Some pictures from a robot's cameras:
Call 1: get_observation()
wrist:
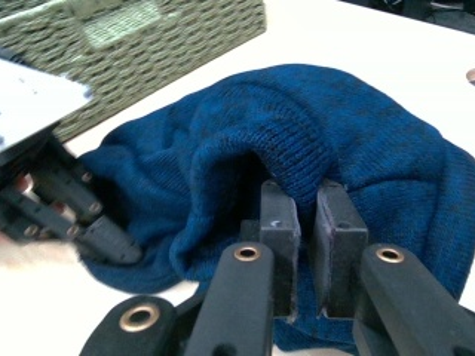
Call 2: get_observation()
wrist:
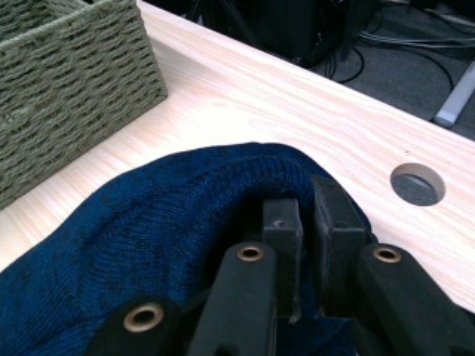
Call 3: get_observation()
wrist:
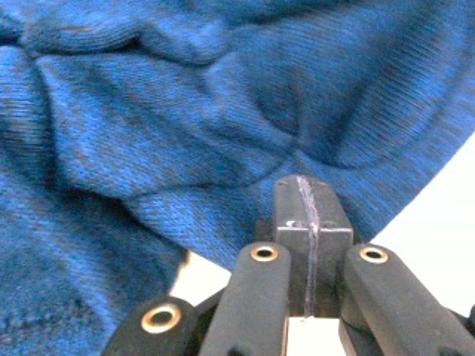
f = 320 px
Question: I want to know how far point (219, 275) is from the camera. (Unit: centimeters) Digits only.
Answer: 16.8

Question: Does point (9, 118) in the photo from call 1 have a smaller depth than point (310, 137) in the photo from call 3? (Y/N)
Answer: N

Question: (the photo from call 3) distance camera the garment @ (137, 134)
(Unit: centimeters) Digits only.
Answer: 13.8

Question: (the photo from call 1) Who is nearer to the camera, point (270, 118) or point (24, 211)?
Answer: point (270, 118)

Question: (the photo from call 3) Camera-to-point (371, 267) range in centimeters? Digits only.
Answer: 6.7

